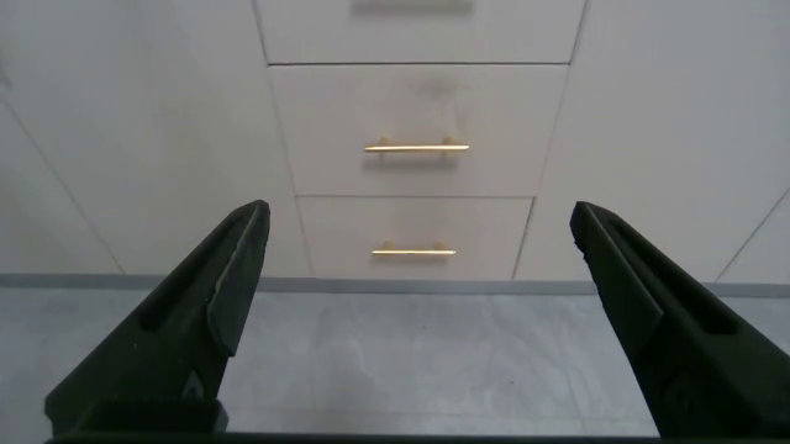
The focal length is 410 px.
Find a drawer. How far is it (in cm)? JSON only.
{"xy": [478, 226], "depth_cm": 77.2}
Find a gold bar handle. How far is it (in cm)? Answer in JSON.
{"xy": [388, 250], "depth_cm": 80.9}
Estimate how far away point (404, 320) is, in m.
0.905
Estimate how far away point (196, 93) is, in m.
0.583
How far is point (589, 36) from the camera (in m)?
0.527
